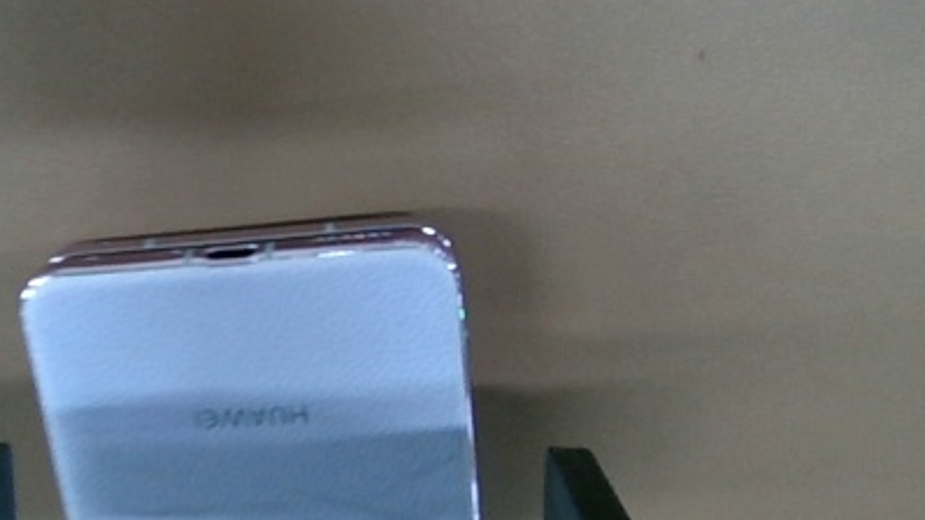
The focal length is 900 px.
The side-to-side move that centers the gripper on the pale lavender flip phone @ (261,442) is 0.3cm to the left.
Viewed through the wrist-mounted camera, the pale lavender flip phone @ (261,442) is displaced vertically from the gripper's boresight by 0.9cm up.
